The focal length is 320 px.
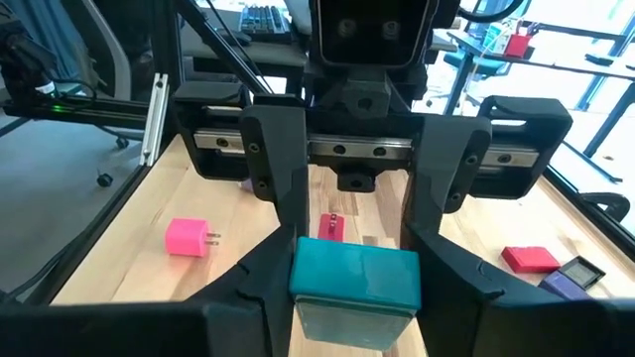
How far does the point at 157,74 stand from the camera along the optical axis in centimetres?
52.2

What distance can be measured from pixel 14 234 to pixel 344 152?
1726mm

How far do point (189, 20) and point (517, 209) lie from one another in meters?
0.61

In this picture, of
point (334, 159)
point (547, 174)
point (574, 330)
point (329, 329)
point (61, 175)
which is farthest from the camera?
point (61, 175)

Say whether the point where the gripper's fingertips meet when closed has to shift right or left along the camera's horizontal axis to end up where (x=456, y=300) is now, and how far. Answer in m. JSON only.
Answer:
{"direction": "right", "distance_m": 0.018}

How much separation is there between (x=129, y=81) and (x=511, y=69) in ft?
10.95

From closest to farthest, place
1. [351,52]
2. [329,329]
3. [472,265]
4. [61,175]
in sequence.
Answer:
[472,265]
[329,329]
[351,52]
[61,175]

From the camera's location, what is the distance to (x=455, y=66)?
8.602ft

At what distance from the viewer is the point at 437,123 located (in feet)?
0.45

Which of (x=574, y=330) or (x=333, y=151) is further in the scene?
(x=333, y=151)

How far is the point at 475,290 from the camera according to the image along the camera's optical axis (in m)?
0.06

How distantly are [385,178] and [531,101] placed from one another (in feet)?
1.37

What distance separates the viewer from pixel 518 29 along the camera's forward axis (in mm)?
2029

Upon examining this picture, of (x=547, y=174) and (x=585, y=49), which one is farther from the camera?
(x=585, y=49)

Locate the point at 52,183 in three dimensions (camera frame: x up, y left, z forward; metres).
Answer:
(-0.033, 1.346, 1.567)

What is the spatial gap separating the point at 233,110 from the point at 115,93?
152.0cm

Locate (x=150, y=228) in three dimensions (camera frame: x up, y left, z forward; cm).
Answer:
(-6.3, 21.4, 39.1)

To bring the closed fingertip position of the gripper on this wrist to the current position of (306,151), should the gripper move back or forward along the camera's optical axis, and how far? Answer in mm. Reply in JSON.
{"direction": "forward", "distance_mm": 30}

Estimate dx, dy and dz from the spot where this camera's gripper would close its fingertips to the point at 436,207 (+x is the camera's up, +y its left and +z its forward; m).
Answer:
(0.007, -0.033, 0.017)

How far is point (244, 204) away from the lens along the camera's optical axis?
453 millimetres

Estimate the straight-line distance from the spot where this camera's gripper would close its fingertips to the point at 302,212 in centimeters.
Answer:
2.7

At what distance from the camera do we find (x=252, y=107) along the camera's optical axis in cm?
14.1

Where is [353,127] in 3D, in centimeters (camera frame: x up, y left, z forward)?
(2.5, -1.4, 16.0)

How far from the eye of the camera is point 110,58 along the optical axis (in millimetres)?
1288

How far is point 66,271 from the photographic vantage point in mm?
327

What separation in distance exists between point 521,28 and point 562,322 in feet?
8.37

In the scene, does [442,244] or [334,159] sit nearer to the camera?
[442,244]
